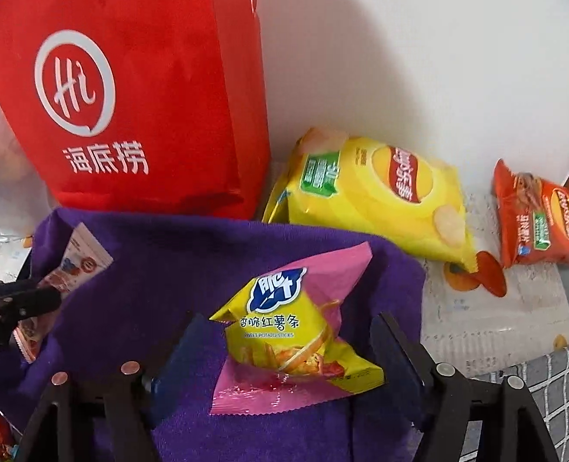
deeper object, the yellow-pink sweet-potato-stick bag at (296, 340) vs the point at (219, 281): The point at (219, 281).
the point at (219, 281) to the yellow-pink sweet-potato-stick bag at (296, 340) dist: 96mm.
extra depth of the point at (196, 391) over the point at (228, 95): 24mm.
